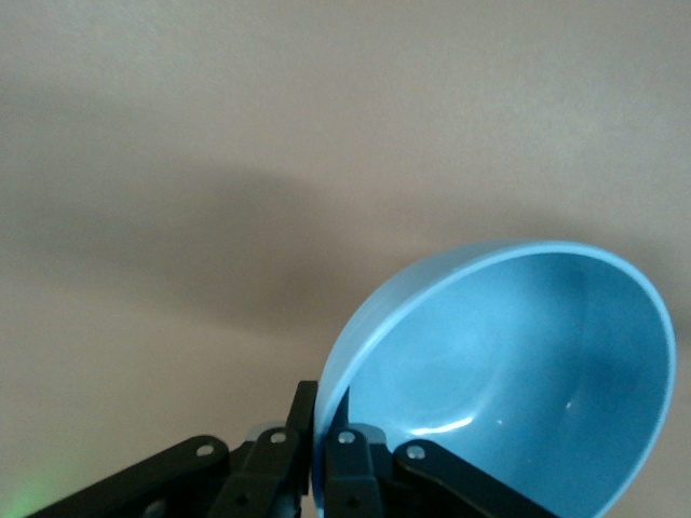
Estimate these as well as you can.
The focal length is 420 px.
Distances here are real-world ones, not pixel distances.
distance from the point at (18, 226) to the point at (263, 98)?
8.9 in
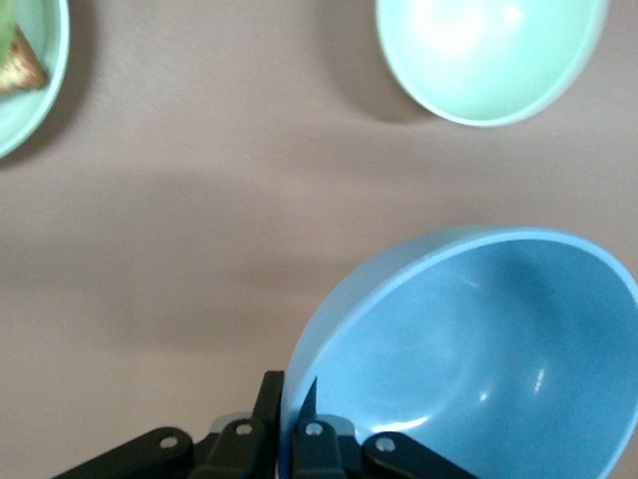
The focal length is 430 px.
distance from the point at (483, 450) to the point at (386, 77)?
9.5 in
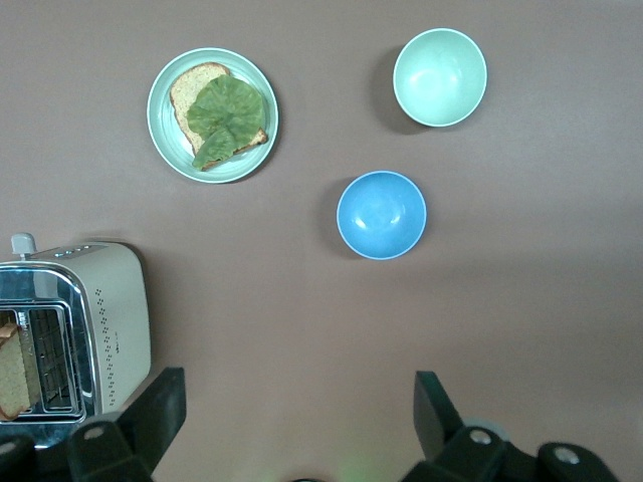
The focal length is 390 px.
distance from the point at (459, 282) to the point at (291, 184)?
12.9 in
